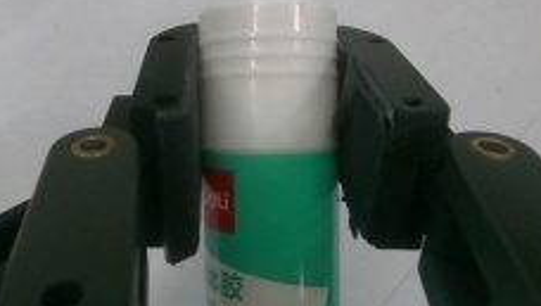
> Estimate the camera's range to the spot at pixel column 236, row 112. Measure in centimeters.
Estimated at 9.8 cm.
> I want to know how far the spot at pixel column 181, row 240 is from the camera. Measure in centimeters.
About 9.0 cm.
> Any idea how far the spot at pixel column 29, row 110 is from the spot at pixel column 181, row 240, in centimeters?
My estimate is 11.0 cm.
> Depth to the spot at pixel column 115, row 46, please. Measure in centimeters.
The depth is 18.0 cm.
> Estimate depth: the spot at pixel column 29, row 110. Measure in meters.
0.171 m or so.
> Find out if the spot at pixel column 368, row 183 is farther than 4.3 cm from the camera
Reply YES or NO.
YES
